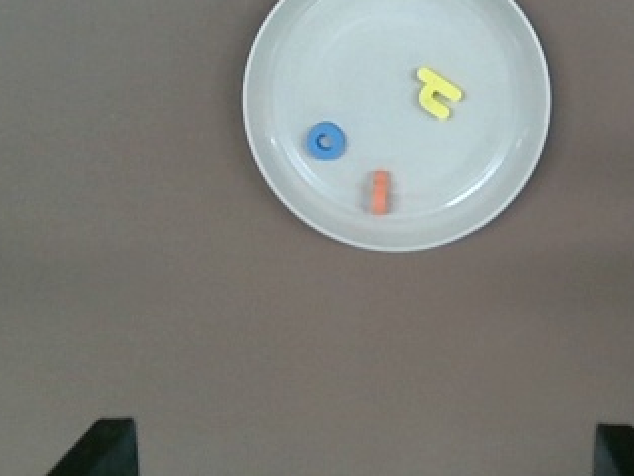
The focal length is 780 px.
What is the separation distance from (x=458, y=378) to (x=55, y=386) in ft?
0.984

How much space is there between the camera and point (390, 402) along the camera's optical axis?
59.2cm

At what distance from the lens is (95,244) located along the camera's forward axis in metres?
0.578

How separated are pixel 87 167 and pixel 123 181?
26 millimetres

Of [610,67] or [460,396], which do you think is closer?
[610,67]

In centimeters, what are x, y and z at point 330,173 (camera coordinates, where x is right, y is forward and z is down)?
(1.0, 53.2, -4.4)

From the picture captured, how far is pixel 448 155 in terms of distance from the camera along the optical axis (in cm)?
51.9

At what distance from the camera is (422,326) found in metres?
0.568

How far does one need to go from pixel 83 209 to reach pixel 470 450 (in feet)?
1.097

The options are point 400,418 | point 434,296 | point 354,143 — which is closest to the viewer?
point 354,143

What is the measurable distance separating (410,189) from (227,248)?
137mm

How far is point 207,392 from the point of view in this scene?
1.992 ft

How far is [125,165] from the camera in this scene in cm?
55.6

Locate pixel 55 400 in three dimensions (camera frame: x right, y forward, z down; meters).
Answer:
(-0.192, 0.625, 0.119)

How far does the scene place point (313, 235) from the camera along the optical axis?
556 millimetres

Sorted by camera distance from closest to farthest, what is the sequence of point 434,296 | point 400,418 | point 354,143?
point 354,143 < point 434,296 < point 400,418

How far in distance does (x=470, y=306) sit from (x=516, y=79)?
0.553 ft

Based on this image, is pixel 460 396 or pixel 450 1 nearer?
pixel 450 1

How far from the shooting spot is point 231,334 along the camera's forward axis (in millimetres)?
589

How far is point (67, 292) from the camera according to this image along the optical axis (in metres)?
0.593

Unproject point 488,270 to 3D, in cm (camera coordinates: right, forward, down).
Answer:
(12.2, 54.8, 2.3)

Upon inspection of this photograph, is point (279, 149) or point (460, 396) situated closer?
point (279, 149)

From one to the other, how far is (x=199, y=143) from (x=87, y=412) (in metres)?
0.229
